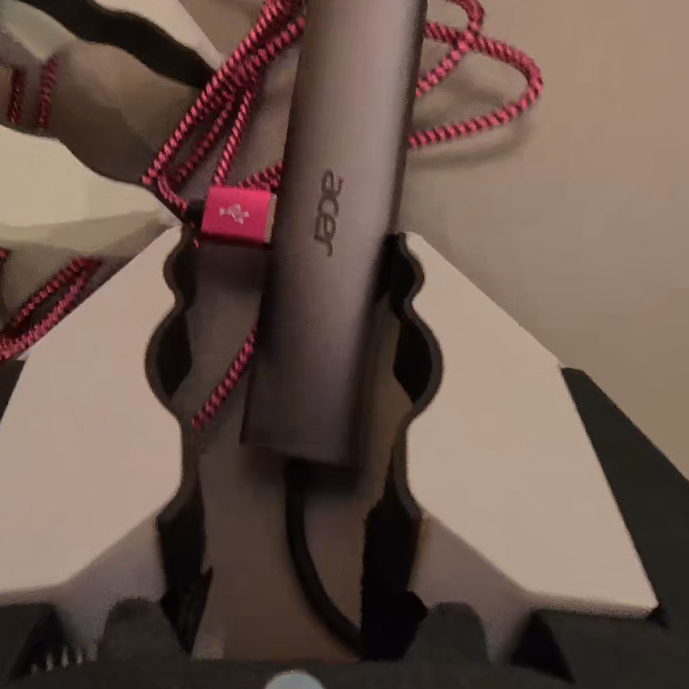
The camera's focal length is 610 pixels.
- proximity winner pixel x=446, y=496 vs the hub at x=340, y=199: Pixel x=446, y=496.
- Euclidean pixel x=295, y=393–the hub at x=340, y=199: 4.5 cm.
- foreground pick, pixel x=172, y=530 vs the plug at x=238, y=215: Pixel x=172, y=530.
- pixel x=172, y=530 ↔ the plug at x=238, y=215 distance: 8.9 cm.
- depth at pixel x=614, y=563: 7.0 cm.
